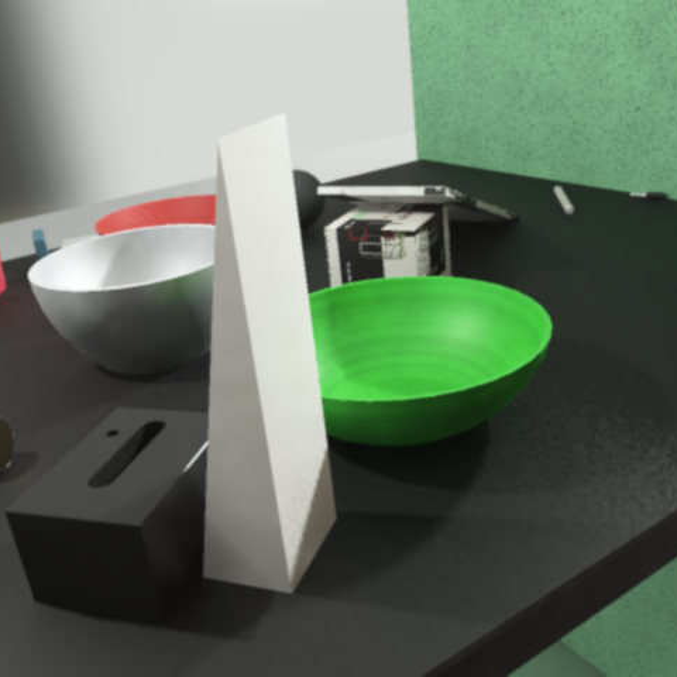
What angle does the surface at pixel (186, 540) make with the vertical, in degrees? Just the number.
0

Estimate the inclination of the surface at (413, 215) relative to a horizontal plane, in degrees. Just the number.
0

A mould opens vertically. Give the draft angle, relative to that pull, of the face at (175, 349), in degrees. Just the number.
33

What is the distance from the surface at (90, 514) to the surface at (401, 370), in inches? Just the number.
10.0

